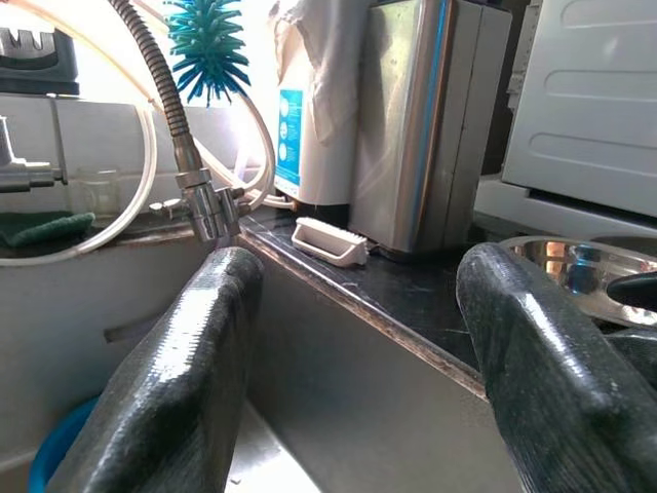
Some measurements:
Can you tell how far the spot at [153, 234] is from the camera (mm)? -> I'd say 418 millimeters.
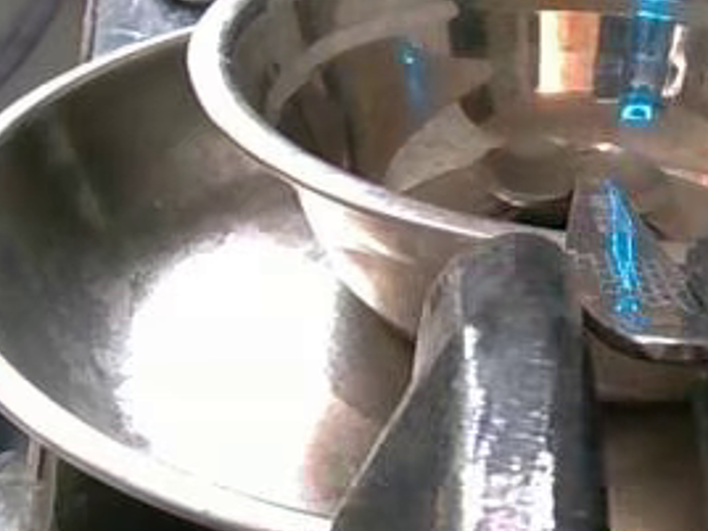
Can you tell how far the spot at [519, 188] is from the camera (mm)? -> I'd say 201 millimeters.
